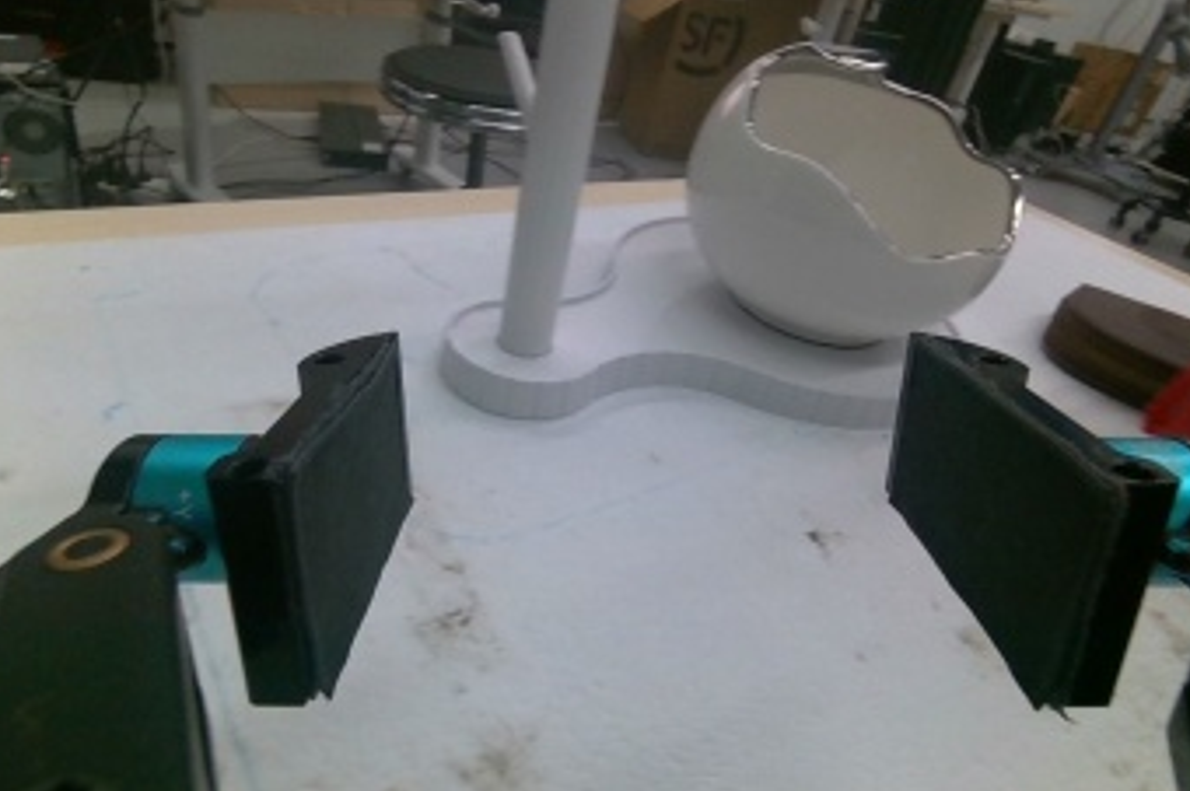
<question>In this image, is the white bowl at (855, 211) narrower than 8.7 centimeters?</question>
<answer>No</answer>
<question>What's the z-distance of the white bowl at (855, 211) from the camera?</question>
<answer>Approximately 26.5 centimeters.</answer>
